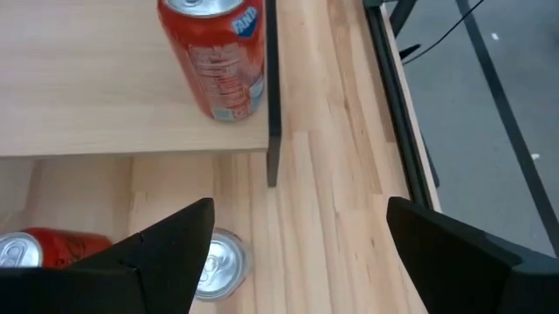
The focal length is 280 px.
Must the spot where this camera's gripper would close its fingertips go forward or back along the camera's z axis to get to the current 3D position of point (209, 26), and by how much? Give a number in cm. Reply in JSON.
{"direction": "forward", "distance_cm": 5.7}

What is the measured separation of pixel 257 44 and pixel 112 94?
17.4 cm

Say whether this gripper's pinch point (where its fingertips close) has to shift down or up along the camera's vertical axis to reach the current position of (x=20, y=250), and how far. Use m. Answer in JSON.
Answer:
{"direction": "down", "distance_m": 0.063}

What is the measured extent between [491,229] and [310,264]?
1.247m

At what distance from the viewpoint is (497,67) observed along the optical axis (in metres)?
1.507

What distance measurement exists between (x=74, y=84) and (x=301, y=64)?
1.051 feet

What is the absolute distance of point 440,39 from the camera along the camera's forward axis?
1550mm

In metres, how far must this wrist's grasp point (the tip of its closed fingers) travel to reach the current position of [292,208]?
0.286

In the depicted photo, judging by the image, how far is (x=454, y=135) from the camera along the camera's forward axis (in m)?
1.361

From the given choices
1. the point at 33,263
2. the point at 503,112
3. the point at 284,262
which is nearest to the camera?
the point at 33,263

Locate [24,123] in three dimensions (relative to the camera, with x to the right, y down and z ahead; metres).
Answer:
(-0.239, -0.034, 0.266)

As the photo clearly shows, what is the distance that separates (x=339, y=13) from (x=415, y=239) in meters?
0.520

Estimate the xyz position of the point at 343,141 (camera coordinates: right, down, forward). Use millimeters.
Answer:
(102, -26, 427)

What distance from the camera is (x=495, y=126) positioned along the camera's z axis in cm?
138.8

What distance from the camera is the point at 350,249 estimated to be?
377 mm

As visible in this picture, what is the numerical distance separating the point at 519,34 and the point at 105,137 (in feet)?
7.053

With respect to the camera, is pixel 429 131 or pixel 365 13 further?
pixel 429 131

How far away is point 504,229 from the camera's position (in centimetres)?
122.3

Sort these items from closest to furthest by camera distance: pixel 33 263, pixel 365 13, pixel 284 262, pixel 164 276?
pixel 164 276, pixel 33 263, pixel 284 262, pixel 365 13

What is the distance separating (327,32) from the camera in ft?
1.629

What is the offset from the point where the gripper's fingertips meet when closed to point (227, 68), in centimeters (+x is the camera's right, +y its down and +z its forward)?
(-4.4, -8.0, 8.4)

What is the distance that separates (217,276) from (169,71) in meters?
0.207

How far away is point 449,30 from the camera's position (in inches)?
62.00

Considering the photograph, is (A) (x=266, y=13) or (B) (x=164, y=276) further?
(A) (x=266, y=13)

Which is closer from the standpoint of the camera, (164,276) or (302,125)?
(164,276)

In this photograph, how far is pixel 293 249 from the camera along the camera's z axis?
37.3 cm

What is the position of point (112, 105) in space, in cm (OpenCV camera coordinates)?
(-16.1, -5.2, 27.5)
